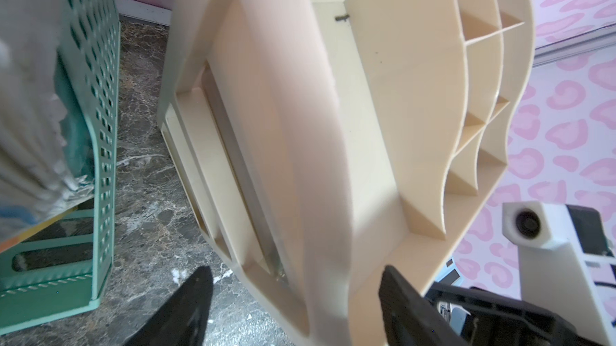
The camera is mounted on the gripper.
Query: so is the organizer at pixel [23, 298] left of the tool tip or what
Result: yes
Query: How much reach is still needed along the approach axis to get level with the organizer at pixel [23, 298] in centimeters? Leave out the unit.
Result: 5
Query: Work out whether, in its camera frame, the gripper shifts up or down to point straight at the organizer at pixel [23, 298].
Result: down
